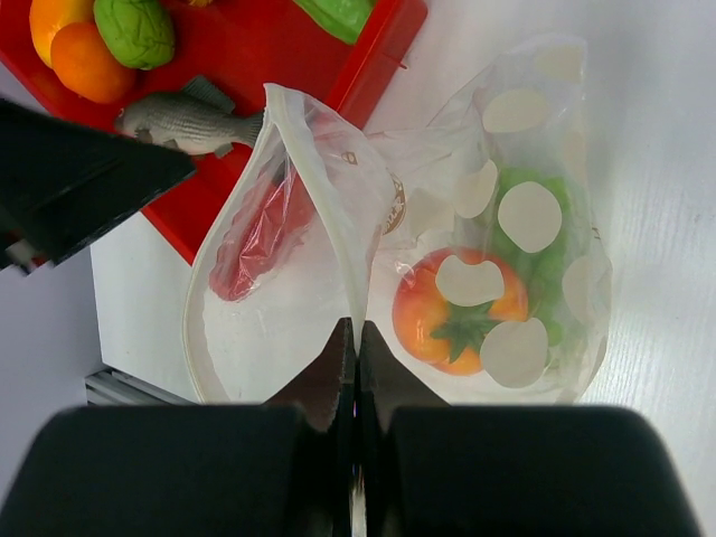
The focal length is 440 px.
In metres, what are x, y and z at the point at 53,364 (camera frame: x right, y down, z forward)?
(-0.455, 0.134, 0.636)

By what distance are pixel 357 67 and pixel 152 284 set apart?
1.338ft

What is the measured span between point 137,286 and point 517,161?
1.618 feet

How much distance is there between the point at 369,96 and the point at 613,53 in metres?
0.164

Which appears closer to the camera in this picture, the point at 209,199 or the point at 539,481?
the point at 539,481

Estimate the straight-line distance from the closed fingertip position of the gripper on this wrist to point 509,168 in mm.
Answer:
214

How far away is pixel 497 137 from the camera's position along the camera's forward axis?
310 mm

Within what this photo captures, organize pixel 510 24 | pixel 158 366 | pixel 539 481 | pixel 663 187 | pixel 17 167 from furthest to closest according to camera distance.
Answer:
pixel 158 366 > pixel 510 24 > pixel 663 187 > pixel 17 167 > pixel 539 481

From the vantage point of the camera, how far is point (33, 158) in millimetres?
186

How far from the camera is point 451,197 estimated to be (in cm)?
32.6

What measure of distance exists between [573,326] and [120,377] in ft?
2.086

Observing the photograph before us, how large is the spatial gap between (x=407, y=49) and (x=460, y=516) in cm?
36.1

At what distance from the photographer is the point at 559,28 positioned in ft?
0.938

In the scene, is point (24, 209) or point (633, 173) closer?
point (24, 209)

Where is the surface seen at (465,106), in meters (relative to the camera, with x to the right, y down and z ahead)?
(0.076, -0.123, 0.321)

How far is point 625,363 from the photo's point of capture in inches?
12.01

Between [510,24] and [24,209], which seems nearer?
[24,209]

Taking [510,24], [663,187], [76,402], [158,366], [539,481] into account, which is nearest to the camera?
[539,481]

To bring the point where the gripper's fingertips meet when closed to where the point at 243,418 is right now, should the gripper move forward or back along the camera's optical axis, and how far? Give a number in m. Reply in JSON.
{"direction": "back", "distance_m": 0.116}

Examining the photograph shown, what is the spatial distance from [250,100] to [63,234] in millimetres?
269

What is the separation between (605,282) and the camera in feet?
0.985

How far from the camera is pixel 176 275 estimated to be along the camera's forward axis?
1.728 ft

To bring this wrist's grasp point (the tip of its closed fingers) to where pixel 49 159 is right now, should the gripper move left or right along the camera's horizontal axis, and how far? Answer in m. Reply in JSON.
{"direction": "left", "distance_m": 0.136}

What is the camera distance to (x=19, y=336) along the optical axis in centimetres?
59.0

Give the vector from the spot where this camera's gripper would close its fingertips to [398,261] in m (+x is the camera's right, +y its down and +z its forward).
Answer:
(0.030, -0.029, 0.196)

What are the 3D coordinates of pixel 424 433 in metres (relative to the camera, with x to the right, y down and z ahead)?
(0.005, 0.012, 0.033)

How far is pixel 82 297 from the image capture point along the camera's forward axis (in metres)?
0.650
